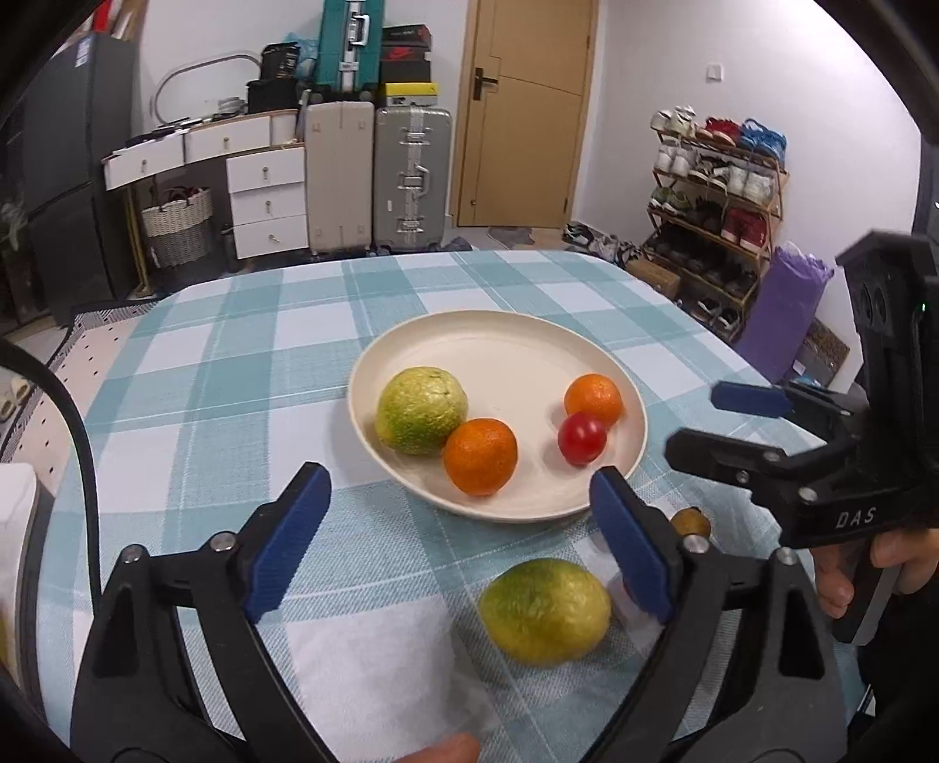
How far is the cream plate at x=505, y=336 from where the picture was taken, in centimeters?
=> Somewhere near 30.5 centimeters.
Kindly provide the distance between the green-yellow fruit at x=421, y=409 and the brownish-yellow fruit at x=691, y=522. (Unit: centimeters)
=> ~16.1 centimeters
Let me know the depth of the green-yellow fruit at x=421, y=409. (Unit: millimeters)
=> Looks like 181 millimeters.
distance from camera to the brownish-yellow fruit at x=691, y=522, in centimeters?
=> 15.3 centimeters or so.
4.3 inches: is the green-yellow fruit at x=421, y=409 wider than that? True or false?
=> false
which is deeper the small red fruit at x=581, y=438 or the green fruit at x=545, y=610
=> The small red fruit is deeper.
